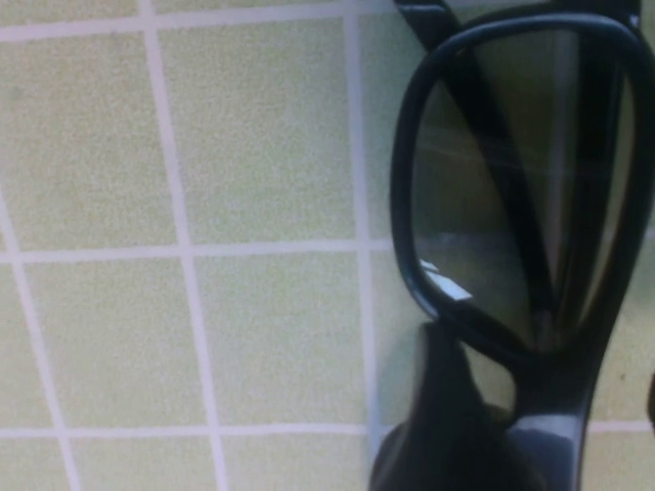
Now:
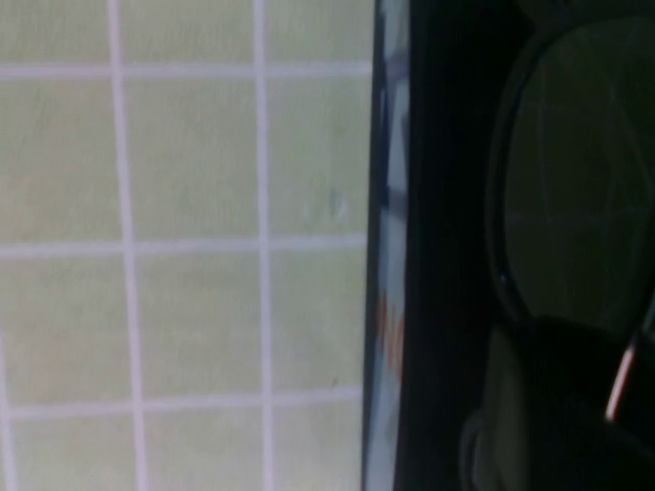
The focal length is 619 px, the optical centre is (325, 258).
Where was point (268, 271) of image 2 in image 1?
out of view
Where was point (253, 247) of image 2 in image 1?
out of view
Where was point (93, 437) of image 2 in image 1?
out of view
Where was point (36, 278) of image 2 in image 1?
out of view
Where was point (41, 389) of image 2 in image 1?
out of view
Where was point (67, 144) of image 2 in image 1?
out of view
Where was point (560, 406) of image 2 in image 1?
on the gripper
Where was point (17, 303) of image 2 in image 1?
out of view
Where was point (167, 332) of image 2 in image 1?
out of view
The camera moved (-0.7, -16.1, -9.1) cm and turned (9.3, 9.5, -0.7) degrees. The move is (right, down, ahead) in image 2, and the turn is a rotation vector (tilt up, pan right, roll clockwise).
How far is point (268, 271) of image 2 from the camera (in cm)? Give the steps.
Same point in image 1: out of view, so can't triangulate
Estimated depth ≈ 18.9 cm
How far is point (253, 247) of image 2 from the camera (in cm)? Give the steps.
Same point in image 1: out of view, so can't triangulate
Estimated depth ≈ 18.8 cm
